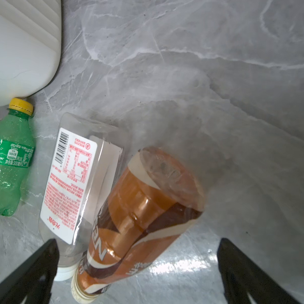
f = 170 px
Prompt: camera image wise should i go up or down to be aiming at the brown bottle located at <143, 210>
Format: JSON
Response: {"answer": "up"}

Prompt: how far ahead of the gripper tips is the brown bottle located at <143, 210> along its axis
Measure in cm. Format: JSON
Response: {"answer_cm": 1.2}

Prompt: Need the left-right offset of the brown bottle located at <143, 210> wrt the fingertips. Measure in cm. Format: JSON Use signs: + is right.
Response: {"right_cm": 0.6}

